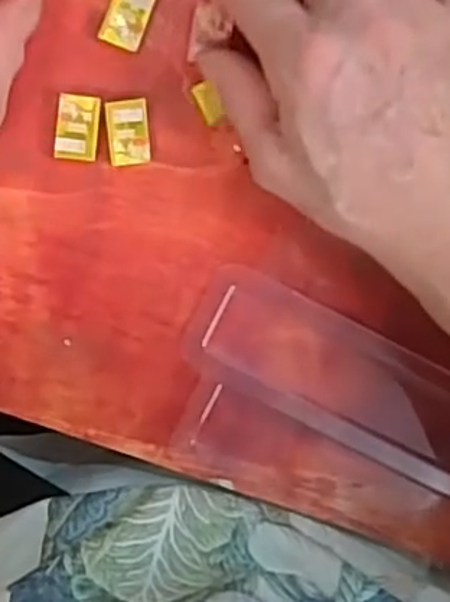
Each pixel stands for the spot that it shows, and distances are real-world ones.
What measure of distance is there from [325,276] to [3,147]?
0.144 metres

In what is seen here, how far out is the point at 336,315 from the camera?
1.187 feet

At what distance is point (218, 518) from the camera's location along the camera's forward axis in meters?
0.347

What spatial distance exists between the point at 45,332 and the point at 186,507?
9.3 cm

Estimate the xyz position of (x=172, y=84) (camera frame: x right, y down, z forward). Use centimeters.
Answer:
(-2.2, -8.9, 34.5)

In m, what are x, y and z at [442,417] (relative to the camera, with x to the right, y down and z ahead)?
(0.093, 0.050, 0.371)

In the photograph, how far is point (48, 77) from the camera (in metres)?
0.333

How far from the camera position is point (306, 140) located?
292mm

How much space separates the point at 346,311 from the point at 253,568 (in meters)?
0.113

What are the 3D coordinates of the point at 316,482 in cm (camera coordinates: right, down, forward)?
(3.9, 7.9, 36.8)

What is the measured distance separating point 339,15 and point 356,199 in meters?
0.062

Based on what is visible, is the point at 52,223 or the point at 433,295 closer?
the point at 433,295

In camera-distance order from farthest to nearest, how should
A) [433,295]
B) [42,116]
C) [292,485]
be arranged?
[292,485] → [42,116] → [433,295]

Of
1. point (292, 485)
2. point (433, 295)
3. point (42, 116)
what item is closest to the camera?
point (433, 295)

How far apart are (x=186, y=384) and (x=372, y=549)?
0.360 feet

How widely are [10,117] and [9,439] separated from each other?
0.503 ft

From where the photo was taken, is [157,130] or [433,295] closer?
[433,295]

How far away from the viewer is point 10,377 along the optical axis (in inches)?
13.33

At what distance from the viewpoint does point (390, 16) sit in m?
0.289

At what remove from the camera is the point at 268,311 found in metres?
0.358

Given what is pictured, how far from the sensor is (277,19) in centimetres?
29.3

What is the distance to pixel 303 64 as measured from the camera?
284 millimetres

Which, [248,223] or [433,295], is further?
[248,223]
